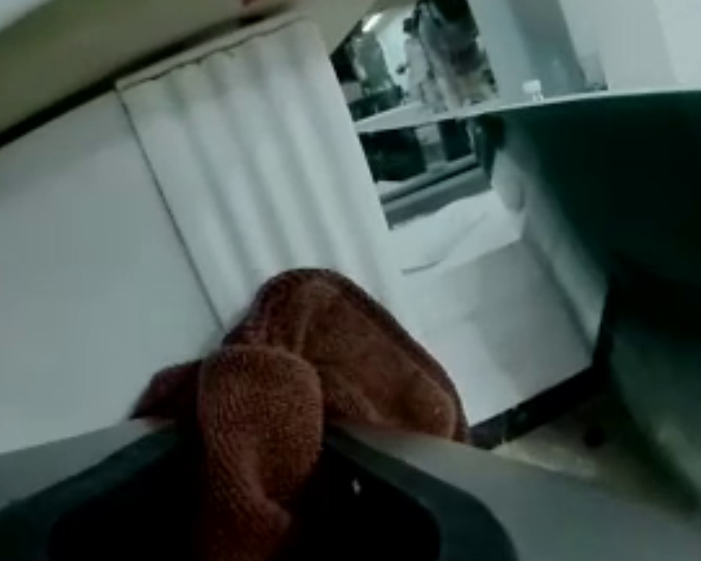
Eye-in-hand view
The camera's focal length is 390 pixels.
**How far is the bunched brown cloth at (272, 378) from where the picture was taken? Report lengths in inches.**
The bunched brown cloth at (272, 378) sits about 3.7 inches away.

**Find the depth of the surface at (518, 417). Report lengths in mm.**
783 millimetres or so.

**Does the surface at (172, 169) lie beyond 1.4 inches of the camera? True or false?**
True.

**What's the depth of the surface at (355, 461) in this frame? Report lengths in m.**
It's roughly 0.088 metres from the lens.

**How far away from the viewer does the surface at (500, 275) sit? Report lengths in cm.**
I'd say 65.5 centimetres.

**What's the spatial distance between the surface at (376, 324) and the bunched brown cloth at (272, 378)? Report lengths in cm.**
About 3.4 centimetres.

